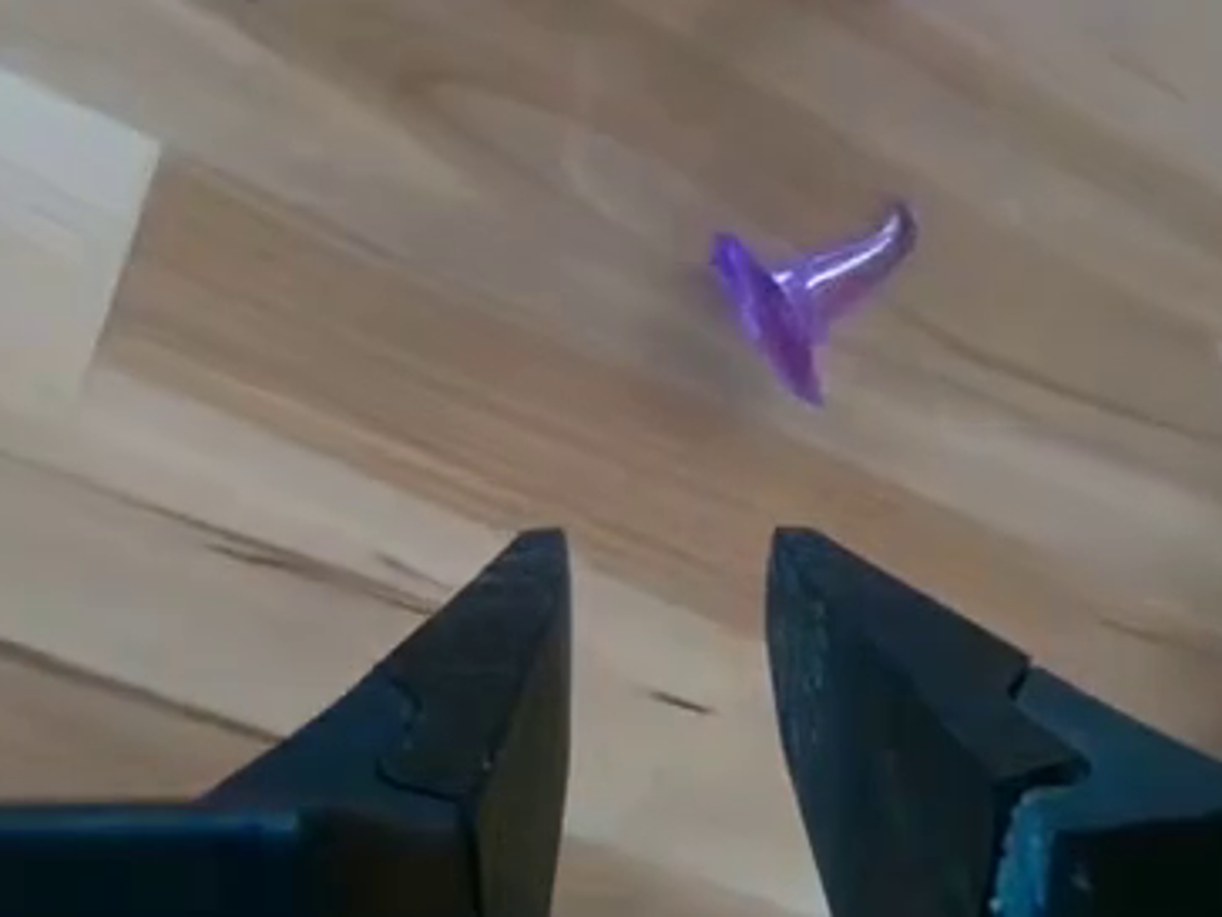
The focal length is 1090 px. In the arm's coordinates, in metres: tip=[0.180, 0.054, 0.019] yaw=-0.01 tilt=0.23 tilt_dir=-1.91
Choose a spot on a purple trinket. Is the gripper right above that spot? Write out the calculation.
Purple trinket: at (804, 297)
Where the gripper would land: (687, 392)
Error right in the picture ≈ 0.013 m
Error up in the picture ≈ 0.014 m
Picture right, in the arm's axes = (cos(yaw), sin(yaw)) = (cos(-0.01), sin(-0.01)) = (1.000, -0.010)
Picture up, in the arm's axes = (-sin(yaw), cos(yaw)) = (0.010, 1.000)
Move = error right × picture right + error up × picture up = 0.013 × (1.000, -0.010) + 0.014 × (0.010, 1.000) = (0.013, 0.014) m
Goal = tip + move = (0.180, 0.054) + (0.013, 0.014) = (0.193, 0.068) m
Distance to move = √(0.013² + 0.014²) = 0.019 m
Lined up (within 0.02 m)? 0.019 < 0.02, so yes
